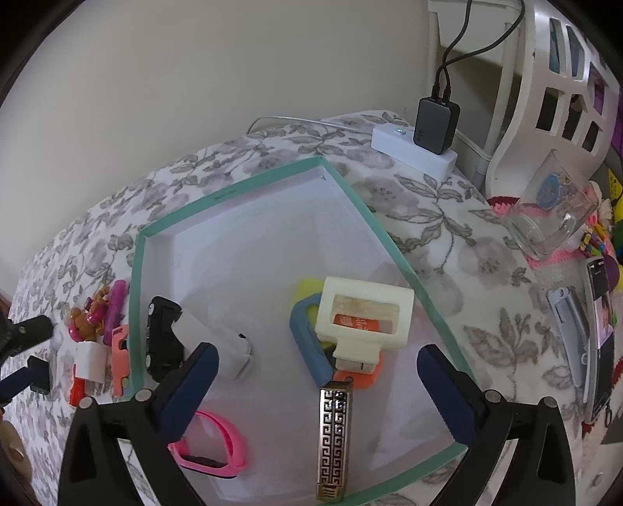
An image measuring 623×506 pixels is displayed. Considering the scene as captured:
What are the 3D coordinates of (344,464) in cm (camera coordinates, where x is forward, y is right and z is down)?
(10.0, 1.6, 10.4)

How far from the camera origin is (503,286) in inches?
6.81

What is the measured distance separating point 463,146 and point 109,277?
579 mm

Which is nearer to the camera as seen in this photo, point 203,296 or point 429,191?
point 203,296

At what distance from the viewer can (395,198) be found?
9.45 inches

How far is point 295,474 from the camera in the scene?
0.393 ft

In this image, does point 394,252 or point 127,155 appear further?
point 127,155

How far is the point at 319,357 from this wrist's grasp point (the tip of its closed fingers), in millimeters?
21

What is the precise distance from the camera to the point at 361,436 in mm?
131

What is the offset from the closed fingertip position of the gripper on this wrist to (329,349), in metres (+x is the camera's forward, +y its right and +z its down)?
(0.018, 0.008, 0.011)

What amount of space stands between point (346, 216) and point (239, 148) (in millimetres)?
240

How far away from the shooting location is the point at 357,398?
145mm

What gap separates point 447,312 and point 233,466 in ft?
0.64

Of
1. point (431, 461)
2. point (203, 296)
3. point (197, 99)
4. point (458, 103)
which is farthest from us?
point (458, 103)

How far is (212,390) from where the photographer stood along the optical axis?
6.11 inches

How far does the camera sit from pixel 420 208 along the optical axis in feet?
0.75

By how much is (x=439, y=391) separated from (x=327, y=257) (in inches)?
5.77

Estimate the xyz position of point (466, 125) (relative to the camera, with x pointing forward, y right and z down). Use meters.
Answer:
(0.419, 0.373, -0.368)

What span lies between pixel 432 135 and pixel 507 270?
17.1 centimetres

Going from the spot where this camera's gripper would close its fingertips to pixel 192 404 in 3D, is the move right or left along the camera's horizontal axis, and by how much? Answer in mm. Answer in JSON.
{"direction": "left", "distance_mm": 49}

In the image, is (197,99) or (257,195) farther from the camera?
(197,99)

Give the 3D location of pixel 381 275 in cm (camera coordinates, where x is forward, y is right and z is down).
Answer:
(19.1, 5.4, 0.1)

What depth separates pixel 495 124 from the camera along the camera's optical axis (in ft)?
0.73

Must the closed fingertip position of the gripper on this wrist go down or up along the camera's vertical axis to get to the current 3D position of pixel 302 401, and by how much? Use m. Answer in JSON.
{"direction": "down", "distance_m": 0.050}

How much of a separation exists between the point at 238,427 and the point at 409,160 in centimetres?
33.6

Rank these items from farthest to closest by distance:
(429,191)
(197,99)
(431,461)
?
1. (197,99)
2. (429,191)
3. (431,461)

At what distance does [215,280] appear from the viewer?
206mm
